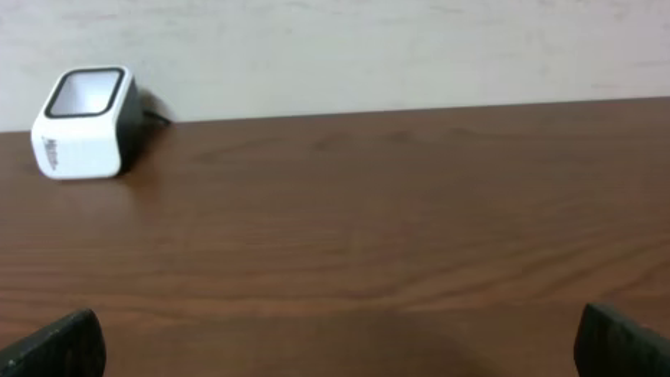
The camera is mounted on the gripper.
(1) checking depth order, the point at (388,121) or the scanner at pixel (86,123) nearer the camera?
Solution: the scanner at pixel (86,123)
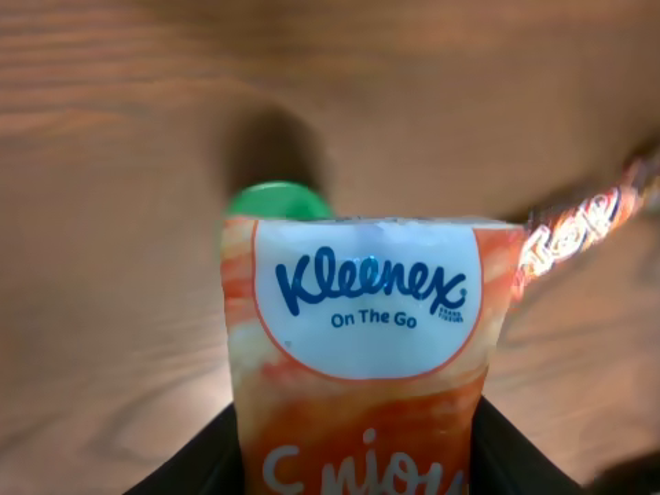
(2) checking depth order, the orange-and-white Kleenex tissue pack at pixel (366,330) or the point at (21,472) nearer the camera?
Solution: the orange-and-white Kleenex tissue pack at pixel (366,330)
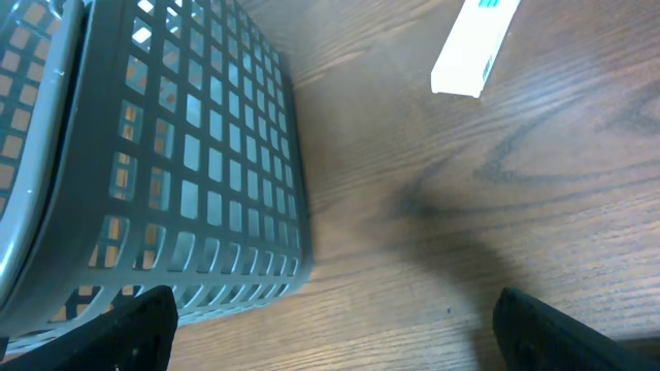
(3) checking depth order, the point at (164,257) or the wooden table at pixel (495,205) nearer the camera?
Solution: the point at (164,257)
